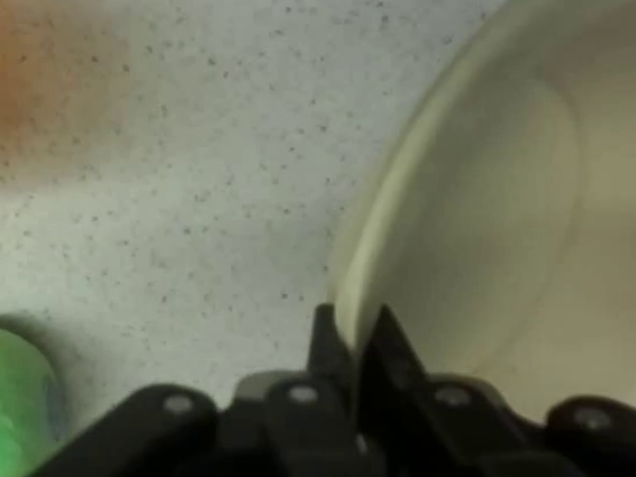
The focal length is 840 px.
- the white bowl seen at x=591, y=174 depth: 8.5 in
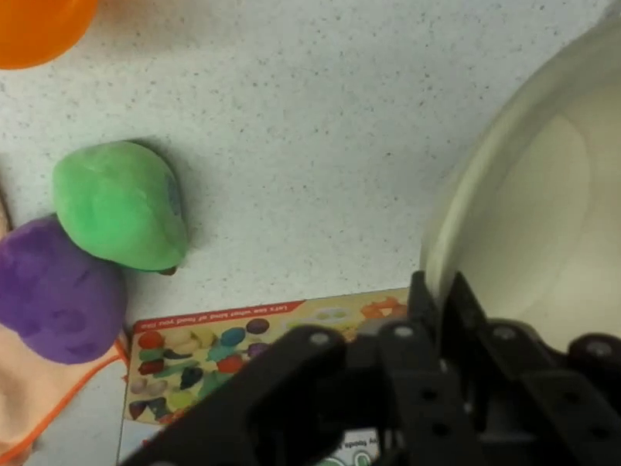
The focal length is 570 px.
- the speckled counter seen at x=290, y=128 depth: 13.1 in
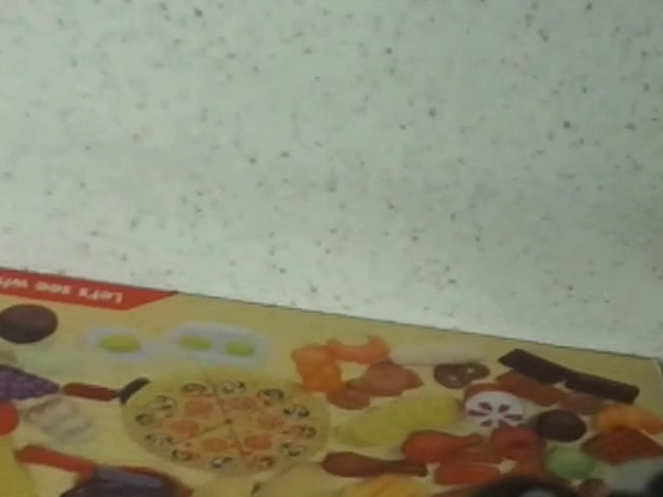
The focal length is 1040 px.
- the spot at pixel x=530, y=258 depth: 12.3 in
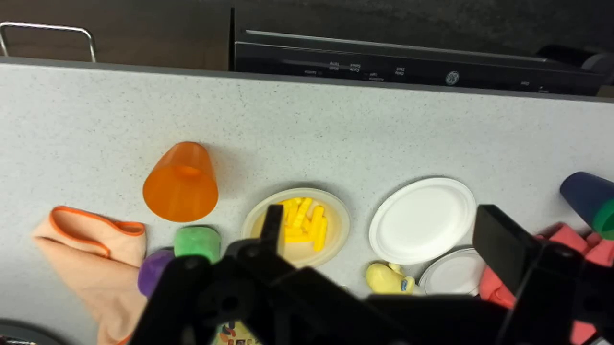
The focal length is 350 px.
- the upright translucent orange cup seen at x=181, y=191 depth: 17.2 in
